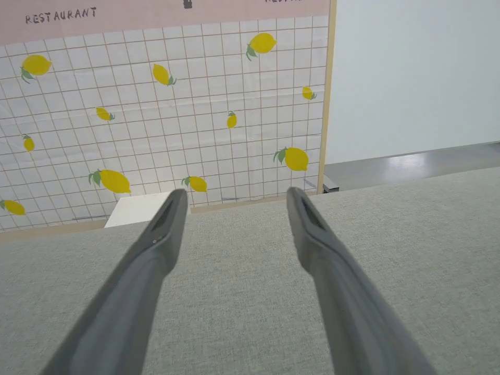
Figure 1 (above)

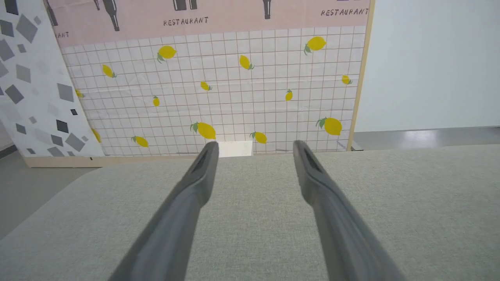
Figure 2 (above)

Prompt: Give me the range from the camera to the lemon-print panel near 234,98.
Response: 86.4 cm

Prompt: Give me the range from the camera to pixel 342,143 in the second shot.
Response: 93.4 cm

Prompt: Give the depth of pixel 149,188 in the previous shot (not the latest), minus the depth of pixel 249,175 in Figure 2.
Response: 48.5 cm

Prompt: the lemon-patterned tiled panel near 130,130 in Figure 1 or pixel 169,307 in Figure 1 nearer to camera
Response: pixel 169,307 in Figure 1

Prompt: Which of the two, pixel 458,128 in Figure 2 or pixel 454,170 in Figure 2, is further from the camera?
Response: pixel 458,128 in Figure 2

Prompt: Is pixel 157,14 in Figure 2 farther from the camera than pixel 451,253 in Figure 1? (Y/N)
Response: Y

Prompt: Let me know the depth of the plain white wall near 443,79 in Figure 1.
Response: 106.0 cm

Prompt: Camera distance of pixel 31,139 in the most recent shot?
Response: 102.1 cm

